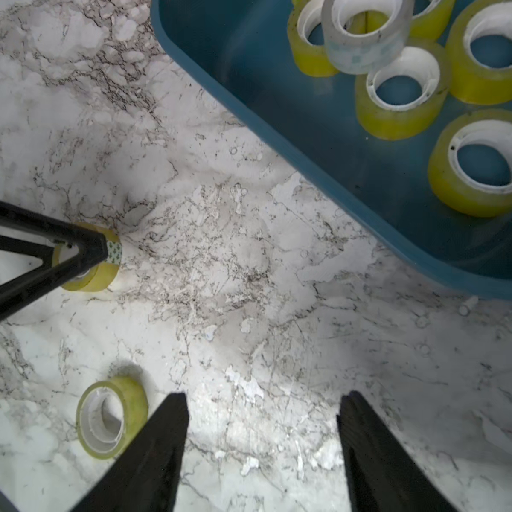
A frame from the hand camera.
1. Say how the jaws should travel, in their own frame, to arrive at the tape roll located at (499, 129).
0.115 m to the right, then 0.075 m up, then 0.089 m forward
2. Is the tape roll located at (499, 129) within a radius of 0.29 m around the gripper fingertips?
Yes
